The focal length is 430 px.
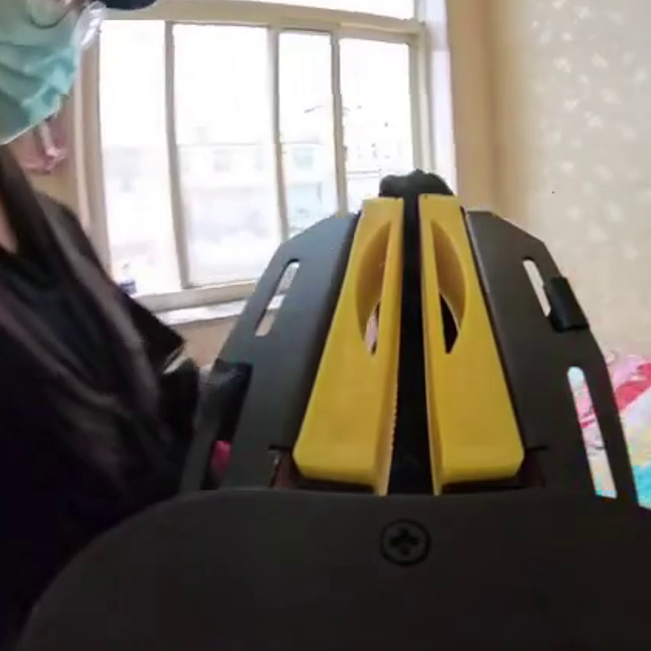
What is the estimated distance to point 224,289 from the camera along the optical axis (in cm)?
186.0

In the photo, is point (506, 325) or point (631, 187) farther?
point (631, 187)

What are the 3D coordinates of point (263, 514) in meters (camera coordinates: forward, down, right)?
(0.057, 0.025, -0.009)

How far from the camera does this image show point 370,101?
6.050 feet

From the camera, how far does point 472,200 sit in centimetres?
195.2

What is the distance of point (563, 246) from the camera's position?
5.448 feet

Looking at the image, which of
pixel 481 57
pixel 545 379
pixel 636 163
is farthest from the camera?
pixel 481 57

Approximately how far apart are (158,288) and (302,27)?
1.325 m

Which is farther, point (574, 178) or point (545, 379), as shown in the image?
point (574, 178)

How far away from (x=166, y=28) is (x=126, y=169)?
61.7 cm

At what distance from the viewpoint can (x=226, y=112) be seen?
65.79 inches

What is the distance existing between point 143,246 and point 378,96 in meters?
1.283

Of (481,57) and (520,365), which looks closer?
(520,365)

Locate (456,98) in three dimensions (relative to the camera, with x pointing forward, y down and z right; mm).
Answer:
(1748, -1047, 603)

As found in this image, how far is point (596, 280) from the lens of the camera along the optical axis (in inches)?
60.84

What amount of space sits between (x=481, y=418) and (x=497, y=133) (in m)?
2.156

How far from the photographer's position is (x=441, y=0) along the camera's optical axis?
158.8 centimetres

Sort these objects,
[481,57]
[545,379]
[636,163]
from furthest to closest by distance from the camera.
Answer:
[481,57] → [636,163] → [545,379]

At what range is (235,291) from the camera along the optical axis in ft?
6.182

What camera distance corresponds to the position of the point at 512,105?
1.697m

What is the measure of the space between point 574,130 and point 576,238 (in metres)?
0.465

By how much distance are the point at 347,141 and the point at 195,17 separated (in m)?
0.892

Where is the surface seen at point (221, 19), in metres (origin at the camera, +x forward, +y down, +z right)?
(1.524, -1.263, -0.505)
